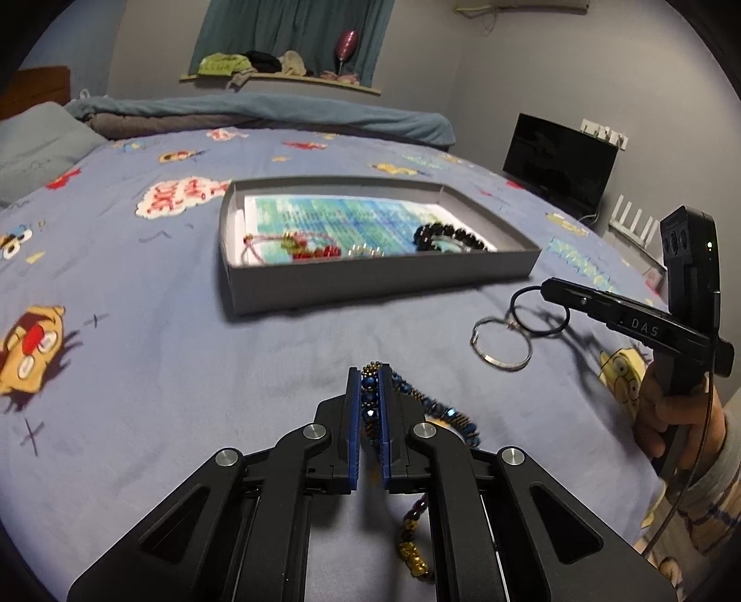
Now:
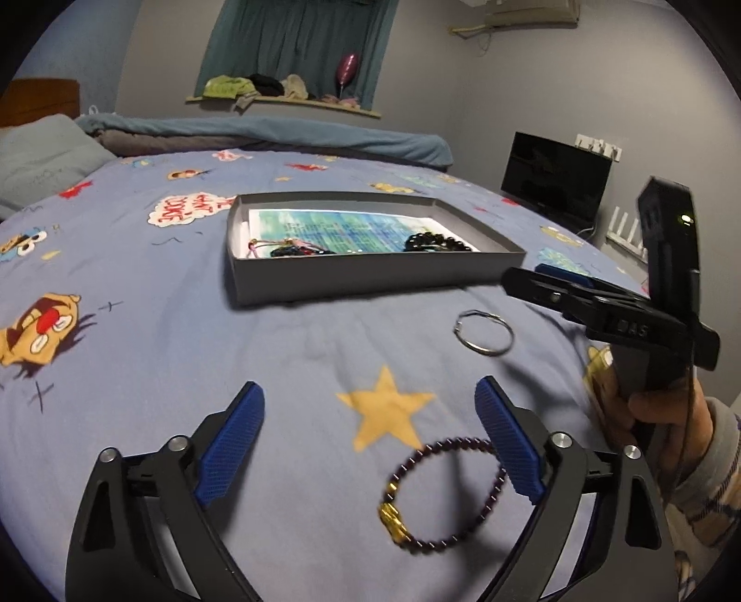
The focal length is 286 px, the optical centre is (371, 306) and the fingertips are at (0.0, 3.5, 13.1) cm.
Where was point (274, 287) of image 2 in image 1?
[275, 297]
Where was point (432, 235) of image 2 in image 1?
[441, 225]
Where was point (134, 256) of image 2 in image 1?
[120, 255]
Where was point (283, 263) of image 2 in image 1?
[285, 270]
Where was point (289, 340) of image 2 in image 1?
[294, 360]
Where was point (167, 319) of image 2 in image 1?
[157, 334]
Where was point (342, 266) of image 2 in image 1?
[351, 270]
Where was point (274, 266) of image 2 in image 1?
[275, 274]
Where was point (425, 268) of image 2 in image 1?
[440, 270]
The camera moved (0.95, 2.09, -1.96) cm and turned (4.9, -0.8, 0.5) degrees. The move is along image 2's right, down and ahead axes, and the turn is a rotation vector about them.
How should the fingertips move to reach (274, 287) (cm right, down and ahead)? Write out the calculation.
Same point in image 1: (275, 297)
Lens distortion: small
Without the rotation = (275, 297) rotated by (-4.9, 0.8, -0.5) degrees = (279, 322)
Shift in y = 322 - 287 = 35 px
Pixels from centre = 322 - 306 = 16 px
Depth = (focal length · move down - pixels from centre · move ahead) / shift = (286 · 2.09 - 16 · (-1.96)) / 35 = (597.74 - (-31.36)) / 35 = 629.1 / 35 = 18.0 cm
Right of the camera ≈ -6.3 cm
Down from the camera ≈ -1.2 cm
Offset = (right, down, depth) - fingertips = (-6.3, -1.2, 18.0) - (0.0, 3.5, 13.1) = (-6.3, -4.7, 4.9) cm
Would the fingertips close on that exact spot? no
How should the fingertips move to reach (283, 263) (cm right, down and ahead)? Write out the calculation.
Same point in image 1: (285, 270)
Lens distortion: small
Without the rotation = (285, 270) rotated by (-4.9, 0.8, -0.5) degrees = (290, 295)
Shift in y = 295 - 263 = 32 px
Pixels from centre = 295 - 306 = -11 px
Depth = (focal length · move down - pixels from centre · move ahead) / shift = (286 · 2.09 - (-11) · (-1.96)) / 32 = (597.74 - 21.56) / 32 = 576.18 / 32 = 18.0 cm
Right of the camera ≈ -5.7 cm
Down from the camera ≈ -2.8 cm
Offset = (right, down, depth) - fingertips = (-5.7, -2.8, 18.0) - (0.0, 3.5, 13.1) = (-5.7, -6.3, 4.9) cm
Would the fingertips close on that exact spot? no
